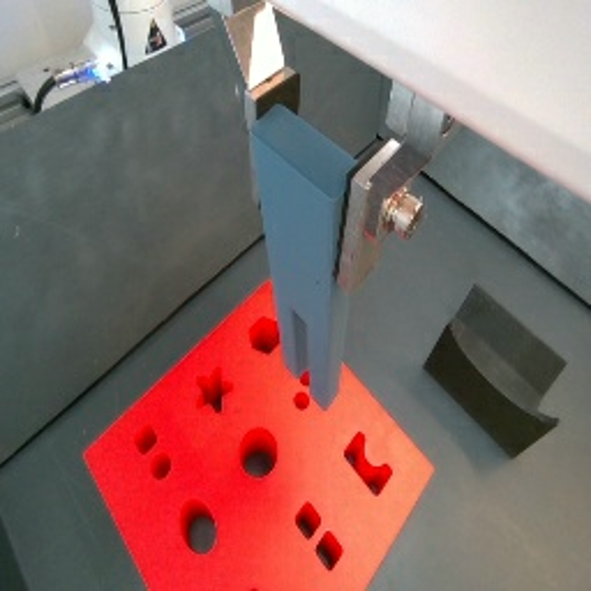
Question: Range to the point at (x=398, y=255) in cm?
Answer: 51.7cm

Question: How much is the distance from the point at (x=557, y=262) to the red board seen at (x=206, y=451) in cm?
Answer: 49.8cm

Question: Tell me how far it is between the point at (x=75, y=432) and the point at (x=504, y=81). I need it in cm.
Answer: 43.3cm

